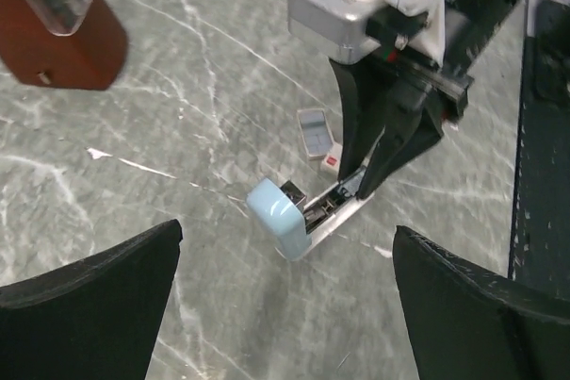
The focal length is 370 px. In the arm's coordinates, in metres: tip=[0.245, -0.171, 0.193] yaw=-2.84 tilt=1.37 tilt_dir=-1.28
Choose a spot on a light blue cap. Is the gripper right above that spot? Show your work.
Light blue cap: pixel (279, 216)
Going straight down, the gripper lands at: (284, 313)
Error right in the image ~ -0.003 m
Error up in the image ~ 0.016 m
Image right, in the arm's axes = (cos(yaw), sin(yaw)) = (cos(-2.84), sin(-2.84)) = (-0.955, -0.297)
Image up, in the arm's axes = (-sin(yaw), cos(yaw)) = (0.297, -0.955)
Move = error right * image right + error up * image up = -0.003 * (-0.955, -0.297) + 0.016 * (0.297, -0.955) = (0.008, -0.014) m
New position = tip + move = (0.245, -0.171) + (0.008, -0.014) = (0.253, -0.185) m
Distance to move = sqrt(0.008**2 + (-0.014)**2) = 0.016 m
Lined up (within 0.02 m)? 0.016 < 0.02, so yes
